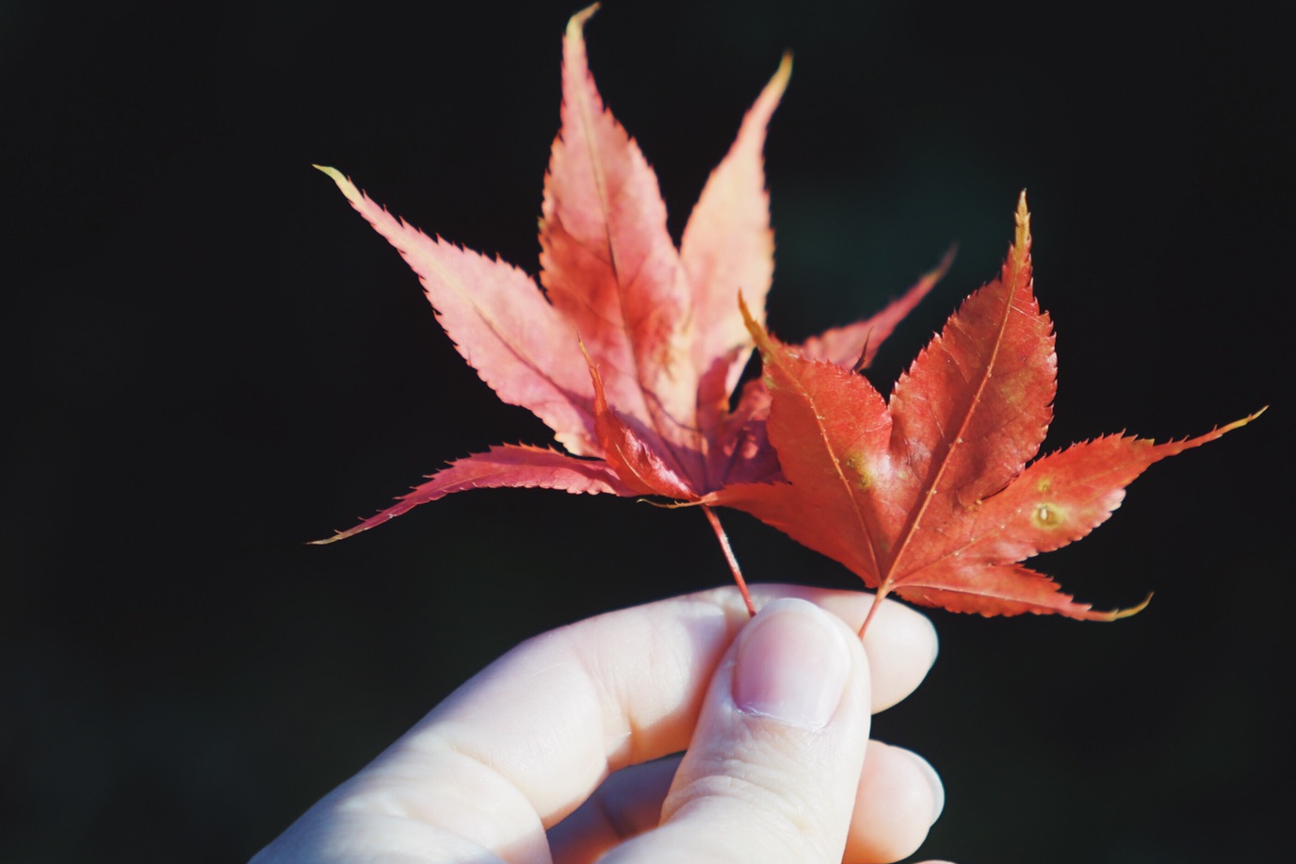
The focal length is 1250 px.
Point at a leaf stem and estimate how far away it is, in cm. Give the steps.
Position in the image: (731, 558)
Edge pixels: (704, 504), (755, 612)
Size in the image = √((755 - 704)² + (612 - 504)²) = 119 px
Actual size ≈ 1.3 cm
Depth = focal length × actual size / size in the image = 1250 × 1.3 / 119 = 13.7 cm
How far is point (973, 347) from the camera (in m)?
0.12
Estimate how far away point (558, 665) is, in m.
0.15
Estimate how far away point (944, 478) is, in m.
0.13
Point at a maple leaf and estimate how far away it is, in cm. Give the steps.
Position in the image: (623, 316)
Edge pixels: (358, 532), (786, 56)
Size in the image = √((786 - 358)² + (532 - 56)²) = 640 px
Actual size ≈ 7.3 cm
Depth = focal length × actual size / size in the image = 1250 × 7.3 / 640 = 14.3 cm
